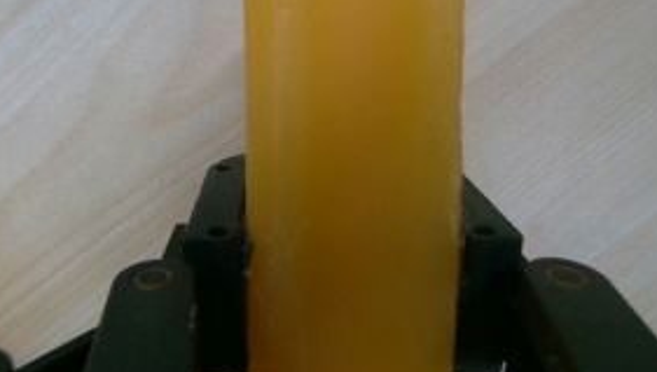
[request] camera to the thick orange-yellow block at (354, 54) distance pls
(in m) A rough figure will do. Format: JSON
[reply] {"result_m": 0.07}
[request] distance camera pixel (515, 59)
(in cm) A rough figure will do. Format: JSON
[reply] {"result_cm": 17}
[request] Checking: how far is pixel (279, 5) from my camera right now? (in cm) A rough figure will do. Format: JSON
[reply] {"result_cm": 7}
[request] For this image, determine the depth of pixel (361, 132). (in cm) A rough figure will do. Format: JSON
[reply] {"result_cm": 7}
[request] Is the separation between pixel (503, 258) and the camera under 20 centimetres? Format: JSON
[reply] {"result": true}
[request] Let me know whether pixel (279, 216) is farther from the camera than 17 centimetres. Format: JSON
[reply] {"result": false}
